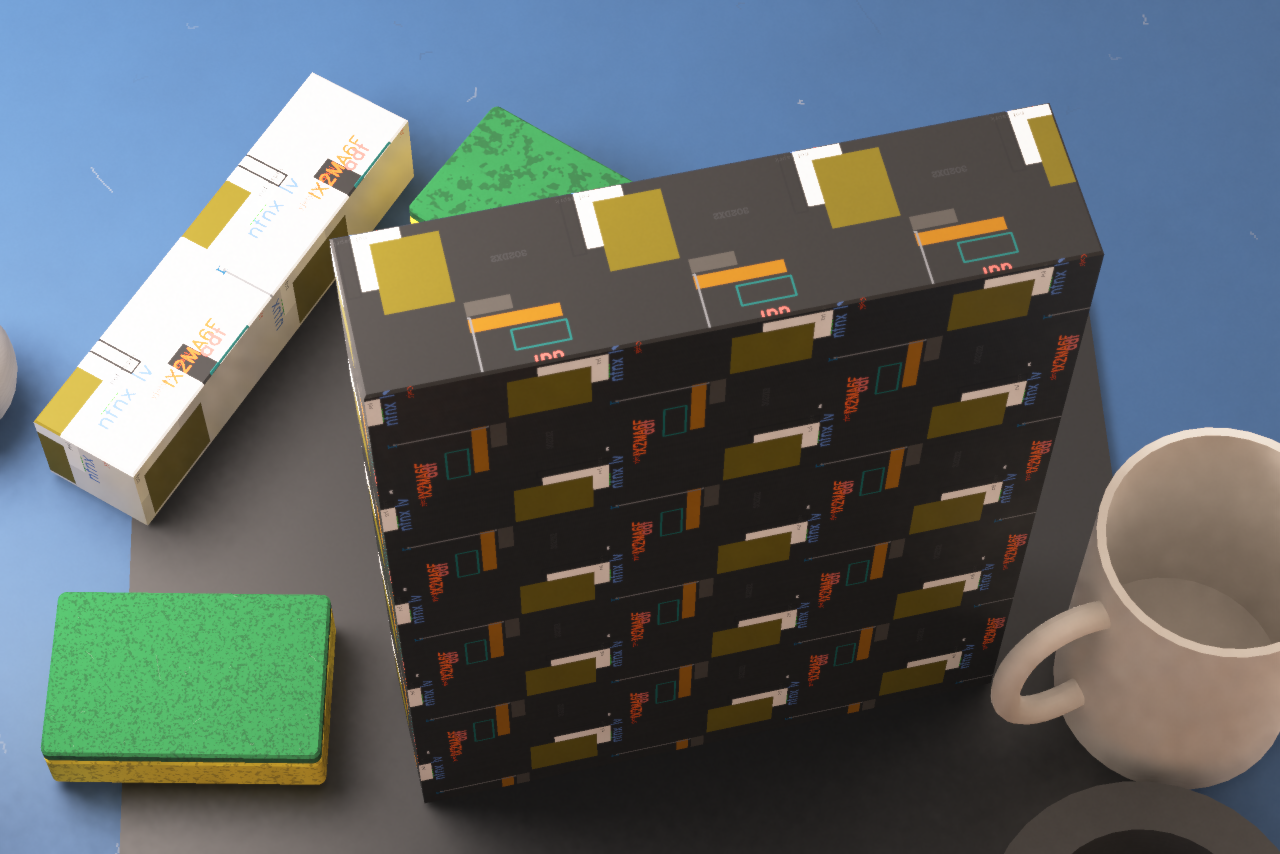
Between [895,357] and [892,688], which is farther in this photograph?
[892,688]

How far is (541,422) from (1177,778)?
329 millimetres

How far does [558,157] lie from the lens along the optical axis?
114.0 centimetres

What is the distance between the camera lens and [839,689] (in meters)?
1.049

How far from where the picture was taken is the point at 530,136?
1144 millimetres

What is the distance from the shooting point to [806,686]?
40.96 inches

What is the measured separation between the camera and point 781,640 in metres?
1.002

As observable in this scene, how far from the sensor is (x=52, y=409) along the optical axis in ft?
3.558

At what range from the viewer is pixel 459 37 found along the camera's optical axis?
1218 mm

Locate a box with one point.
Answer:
(713,441)

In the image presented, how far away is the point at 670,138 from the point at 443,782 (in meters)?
0.295

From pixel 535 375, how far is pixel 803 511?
14.1 centimetres

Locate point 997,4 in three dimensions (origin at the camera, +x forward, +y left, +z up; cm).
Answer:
(122.8, -14.7, 17.3)

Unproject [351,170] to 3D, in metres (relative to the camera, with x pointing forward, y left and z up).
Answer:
(1.136, 0.109, 0.097)

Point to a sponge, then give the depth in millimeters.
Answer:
[190, 688], 1046 millimeters

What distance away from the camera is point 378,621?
1.088 meters

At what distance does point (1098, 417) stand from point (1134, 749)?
0.485 ft

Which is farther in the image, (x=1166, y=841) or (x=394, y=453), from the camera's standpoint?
(x=1166, y=841)

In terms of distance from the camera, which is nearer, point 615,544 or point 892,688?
point 615,544
